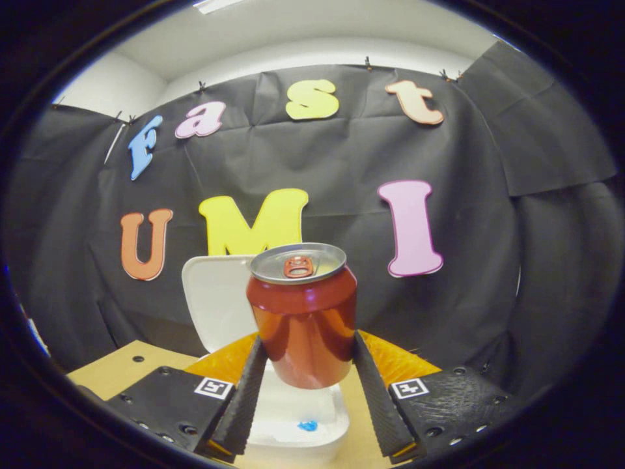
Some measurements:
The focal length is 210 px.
Euclidean distance pixel 159,299 to the lid located at 215,299: 23.0 inches
depth at the red pop can located at 303,312: 3.6 inches
nearer to lens (pixel 260,156 / the lid located at 215,299): The lid located at 215,299
